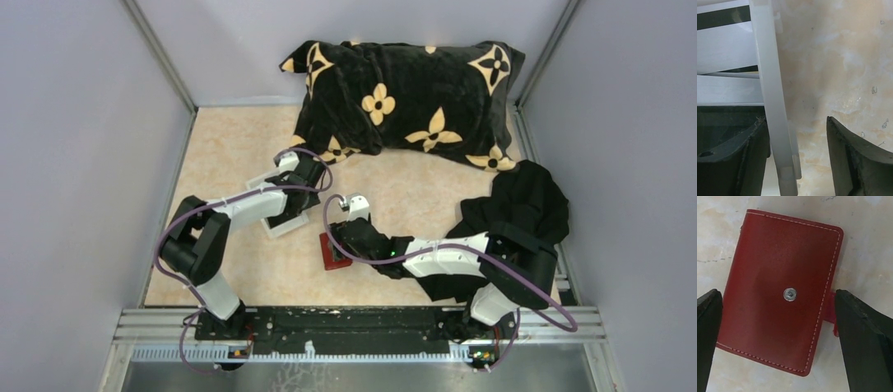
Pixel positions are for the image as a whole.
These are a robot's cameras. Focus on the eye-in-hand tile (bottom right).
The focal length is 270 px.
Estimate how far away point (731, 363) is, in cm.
21.2
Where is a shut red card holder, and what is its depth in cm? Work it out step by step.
Position in the image: (784, 274)
Edges: (770, 366), (800, 219)
Size in the image = sqrt((800 - 770)^2 + (366 - 219)^2) = 150 px
Physical size ≈ 10.3 cm
Depth = focal length * physical size / size in the image = 270 * 10.3 / 150 = 18.5 cm
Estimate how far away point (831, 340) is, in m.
0.193
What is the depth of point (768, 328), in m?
0.187
